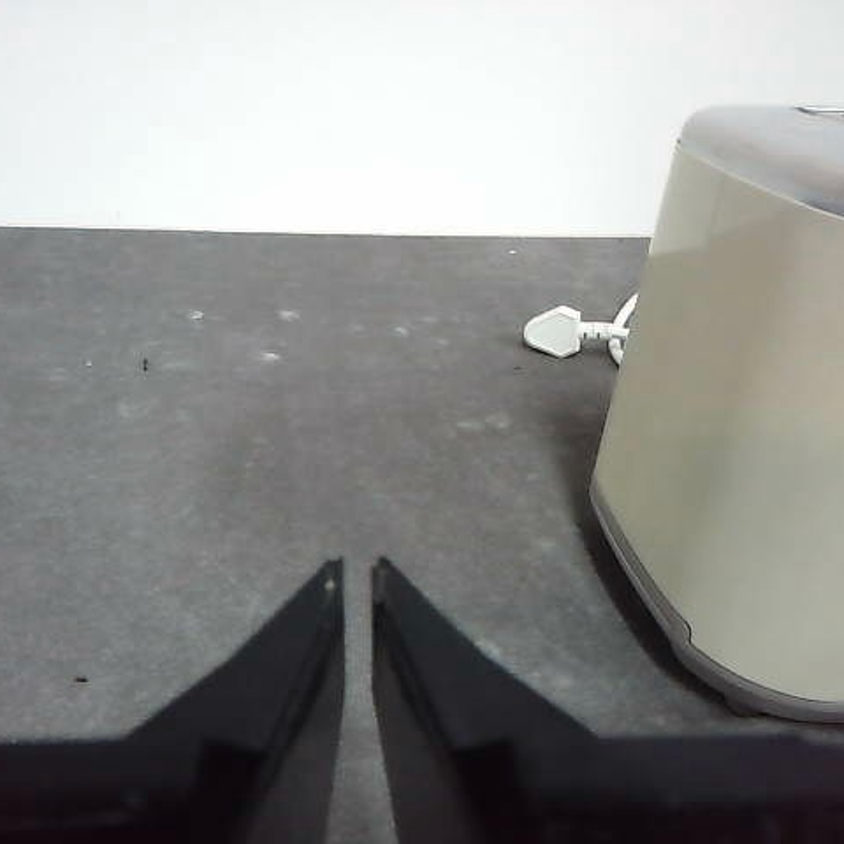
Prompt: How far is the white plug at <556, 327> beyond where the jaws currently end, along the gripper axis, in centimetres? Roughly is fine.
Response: 42 cm

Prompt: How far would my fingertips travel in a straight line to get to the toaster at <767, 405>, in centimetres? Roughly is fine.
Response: 17 cm

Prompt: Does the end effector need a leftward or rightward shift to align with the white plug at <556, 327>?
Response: Right

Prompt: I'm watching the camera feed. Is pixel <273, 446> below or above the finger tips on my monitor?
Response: Above

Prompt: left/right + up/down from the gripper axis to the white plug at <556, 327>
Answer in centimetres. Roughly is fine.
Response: Right: 13 cm / down: 6 cm

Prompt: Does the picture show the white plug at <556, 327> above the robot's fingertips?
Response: Yes

